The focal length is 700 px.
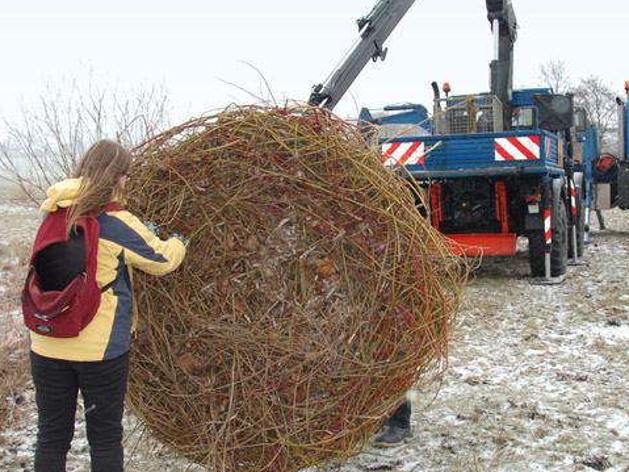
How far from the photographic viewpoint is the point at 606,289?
27.2 feet

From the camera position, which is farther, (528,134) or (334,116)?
(528,134)

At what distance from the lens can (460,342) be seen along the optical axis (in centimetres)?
604

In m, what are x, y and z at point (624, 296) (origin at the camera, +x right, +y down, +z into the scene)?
(3.53, 0.69, 7.83)

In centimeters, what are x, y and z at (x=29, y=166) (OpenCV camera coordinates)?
(-290, -72, 740)

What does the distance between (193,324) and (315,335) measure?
0.53 meters

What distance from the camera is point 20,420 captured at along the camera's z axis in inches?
182

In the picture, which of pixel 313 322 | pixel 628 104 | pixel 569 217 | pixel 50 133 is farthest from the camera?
pixel 628 104

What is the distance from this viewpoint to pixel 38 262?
111 inches

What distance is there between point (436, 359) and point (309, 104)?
134 cm

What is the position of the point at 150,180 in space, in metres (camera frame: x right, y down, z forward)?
(-0.74, -0.25, 3.23)

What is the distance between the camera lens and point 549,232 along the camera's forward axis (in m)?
8.78

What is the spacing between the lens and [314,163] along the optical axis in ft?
10.1

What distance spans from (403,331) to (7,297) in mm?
4959

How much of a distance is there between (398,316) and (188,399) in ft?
3.27

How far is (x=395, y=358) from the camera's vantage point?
3.19m

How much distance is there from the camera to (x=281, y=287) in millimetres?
3092

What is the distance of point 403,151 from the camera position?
8.42 meters

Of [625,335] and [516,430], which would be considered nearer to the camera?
[516,430]

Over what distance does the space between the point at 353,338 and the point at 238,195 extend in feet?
2.64

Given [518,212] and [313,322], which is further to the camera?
[518,212]

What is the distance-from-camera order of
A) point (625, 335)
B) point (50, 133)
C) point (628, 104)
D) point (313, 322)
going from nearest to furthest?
point (313, 322) < point (625, 335) < point (50, 133) < point (628, 104)

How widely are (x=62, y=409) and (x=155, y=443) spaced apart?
832mm
